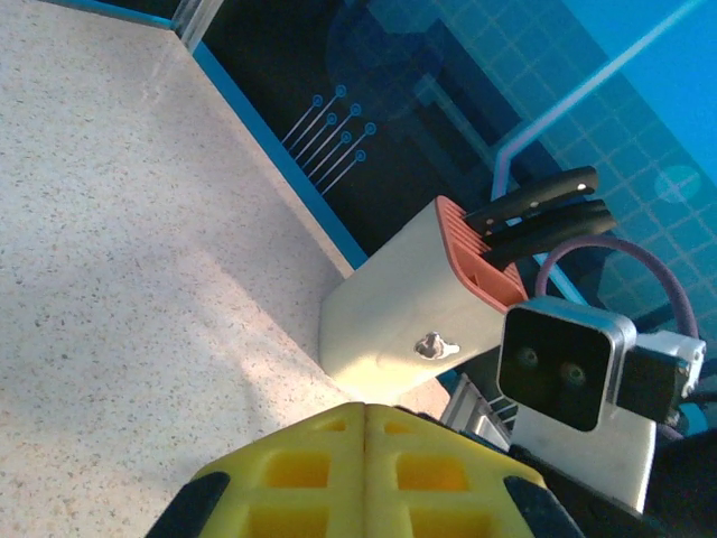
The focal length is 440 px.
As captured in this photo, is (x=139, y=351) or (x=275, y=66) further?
(x=275, y=66)

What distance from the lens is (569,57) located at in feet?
1.70

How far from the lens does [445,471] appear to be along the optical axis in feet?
0.23

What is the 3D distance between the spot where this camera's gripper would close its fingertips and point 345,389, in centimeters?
42.0

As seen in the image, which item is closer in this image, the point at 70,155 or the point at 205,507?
the point at 205,507

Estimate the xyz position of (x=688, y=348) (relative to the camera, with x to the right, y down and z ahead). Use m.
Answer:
(0.116, 0.028, 0.152)

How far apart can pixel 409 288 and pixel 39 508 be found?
31.7 cm

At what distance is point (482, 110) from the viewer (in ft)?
1.90

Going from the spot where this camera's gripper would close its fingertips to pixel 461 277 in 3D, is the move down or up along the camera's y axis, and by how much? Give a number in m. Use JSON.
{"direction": "up", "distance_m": 0.026}

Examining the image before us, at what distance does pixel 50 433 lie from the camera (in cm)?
28.8

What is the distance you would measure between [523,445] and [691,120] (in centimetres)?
49.4

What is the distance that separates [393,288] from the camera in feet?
1.44

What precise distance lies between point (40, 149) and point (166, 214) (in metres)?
0.12

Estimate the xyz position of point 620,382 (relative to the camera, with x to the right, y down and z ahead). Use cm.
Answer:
(9.3, 4.1, 15.3)

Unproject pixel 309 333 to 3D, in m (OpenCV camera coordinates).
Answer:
(-0.057, 0.076, 0.511)

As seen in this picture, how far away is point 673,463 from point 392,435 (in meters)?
0.19

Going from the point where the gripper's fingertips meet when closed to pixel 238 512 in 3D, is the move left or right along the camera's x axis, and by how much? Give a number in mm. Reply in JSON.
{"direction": "left", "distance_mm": 17}

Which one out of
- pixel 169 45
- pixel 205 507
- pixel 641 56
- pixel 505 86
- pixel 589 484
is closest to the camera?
pixel 205 507

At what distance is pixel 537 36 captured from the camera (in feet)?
1.73

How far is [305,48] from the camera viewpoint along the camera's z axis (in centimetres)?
67.0

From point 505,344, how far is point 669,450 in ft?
0.34

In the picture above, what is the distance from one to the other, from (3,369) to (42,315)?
47 millimetres

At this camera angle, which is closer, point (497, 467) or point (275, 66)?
point (497, 467)

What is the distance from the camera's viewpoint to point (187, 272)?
0.44 m

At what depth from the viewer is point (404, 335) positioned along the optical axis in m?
0.43

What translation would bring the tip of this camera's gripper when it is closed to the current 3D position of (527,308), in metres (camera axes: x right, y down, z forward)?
(0.065, -0.018, 0.078)

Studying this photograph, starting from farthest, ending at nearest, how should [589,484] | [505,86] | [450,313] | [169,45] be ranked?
[169,45], [505,86], [450,313], [589,484]
